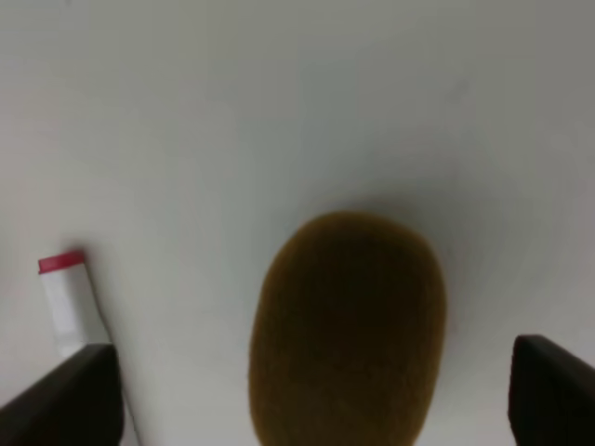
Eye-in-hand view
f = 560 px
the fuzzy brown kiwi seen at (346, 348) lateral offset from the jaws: Right by 0.5 in.
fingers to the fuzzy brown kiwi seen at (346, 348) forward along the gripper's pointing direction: 2.0 in.
